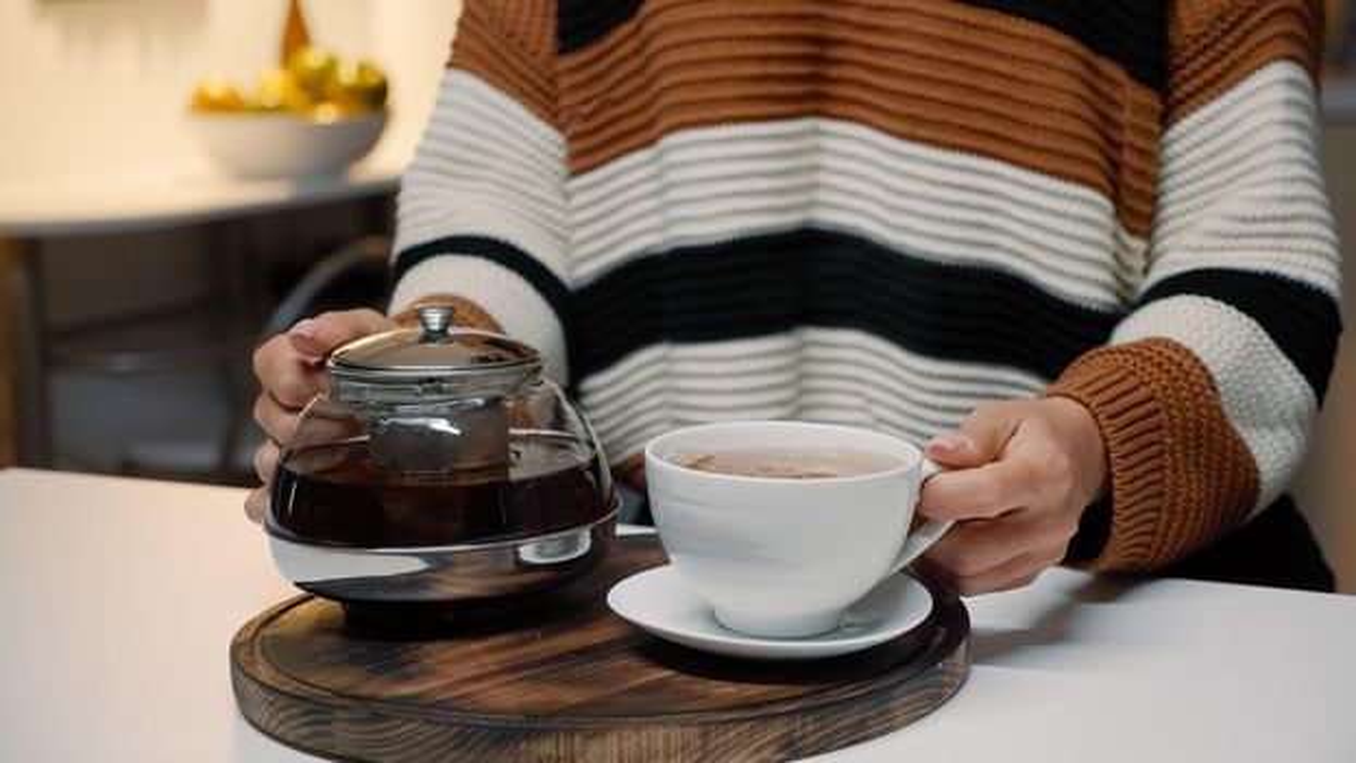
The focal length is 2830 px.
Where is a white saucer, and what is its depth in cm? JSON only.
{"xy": [709, 635], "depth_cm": 124.9}
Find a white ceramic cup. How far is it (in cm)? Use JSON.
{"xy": [785, 524], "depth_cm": 122.0}
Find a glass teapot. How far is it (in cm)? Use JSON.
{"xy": [439, 471], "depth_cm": 128.5}
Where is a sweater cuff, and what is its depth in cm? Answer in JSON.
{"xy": [1160, 452], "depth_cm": 151.3}
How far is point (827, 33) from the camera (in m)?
1.793
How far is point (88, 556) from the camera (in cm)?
152.9
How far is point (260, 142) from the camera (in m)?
3.637
